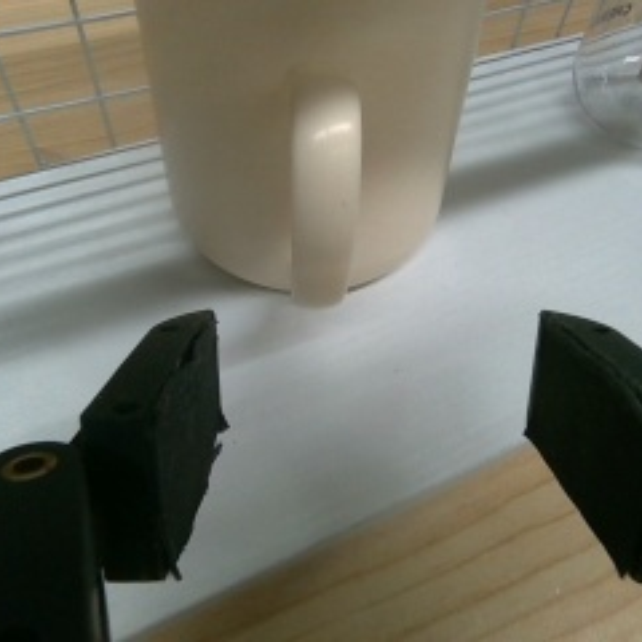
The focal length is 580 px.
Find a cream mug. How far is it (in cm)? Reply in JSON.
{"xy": [308, 86], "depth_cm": 10.1}
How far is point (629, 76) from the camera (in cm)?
20.6
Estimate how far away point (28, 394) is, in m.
0.149
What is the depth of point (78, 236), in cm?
17.9
